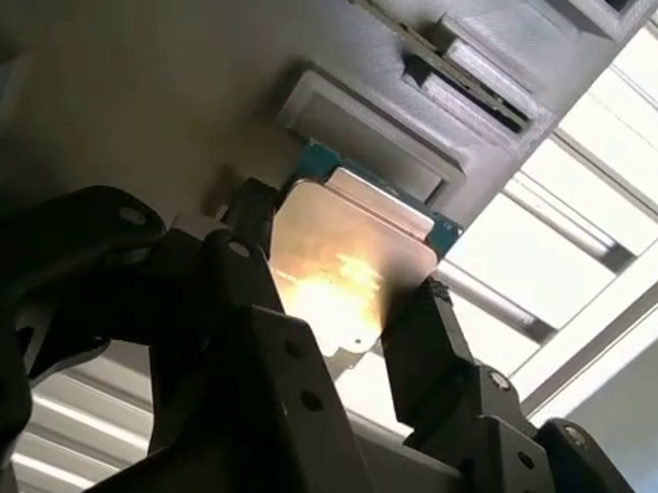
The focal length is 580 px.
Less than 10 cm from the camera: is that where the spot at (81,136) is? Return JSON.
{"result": false}
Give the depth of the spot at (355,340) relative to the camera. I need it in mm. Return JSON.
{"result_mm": 155}
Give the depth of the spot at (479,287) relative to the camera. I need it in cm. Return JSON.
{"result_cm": 21.8}
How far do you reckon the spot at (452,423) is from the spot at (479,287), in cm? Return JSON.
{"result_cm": 11.4}
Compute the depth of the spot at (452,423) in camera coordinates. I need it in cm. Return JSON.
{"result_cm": 11.0}
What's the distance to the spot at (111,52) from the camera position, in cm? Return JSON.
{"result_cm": 16.8}
